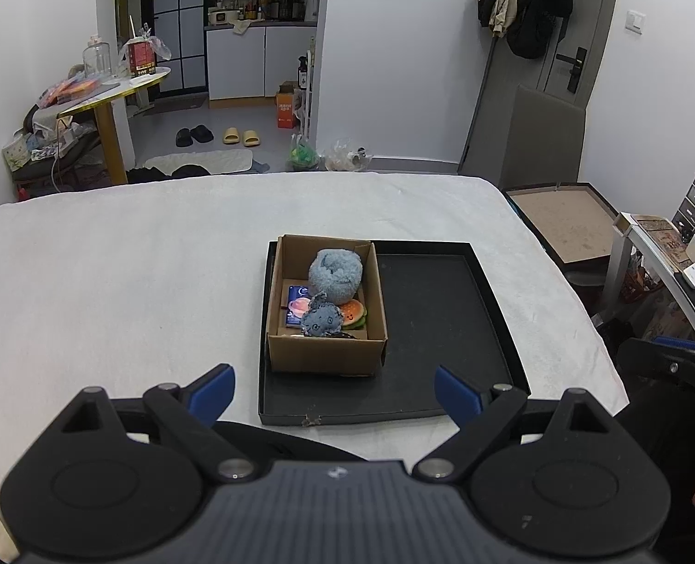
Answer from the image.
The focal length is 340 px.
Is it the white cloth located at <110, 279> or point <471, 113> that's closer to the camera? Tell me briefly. The white cloth located at <110, 279>, I think.
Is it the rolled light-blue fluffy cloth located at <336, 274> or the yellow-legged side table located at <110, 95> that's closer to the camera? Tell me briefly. The rolled light-blue fluffy cloth, I think.
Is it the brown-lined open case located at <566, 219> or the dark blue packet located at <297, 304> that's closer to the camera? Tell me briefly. The dark blue packet, I think.
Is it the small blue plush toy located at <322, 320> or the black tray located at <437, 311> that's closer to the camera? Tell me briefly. The small blue plush toy, I think.
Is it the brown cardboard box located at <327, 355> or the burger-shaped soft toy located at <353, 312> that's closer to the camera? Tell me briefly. The brown cardboard box, I think.
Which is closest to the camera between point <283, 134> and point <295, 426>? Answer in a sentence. Point <295, 426> is closer to the camera.
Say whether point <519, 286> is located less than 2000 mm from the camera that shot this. Yep
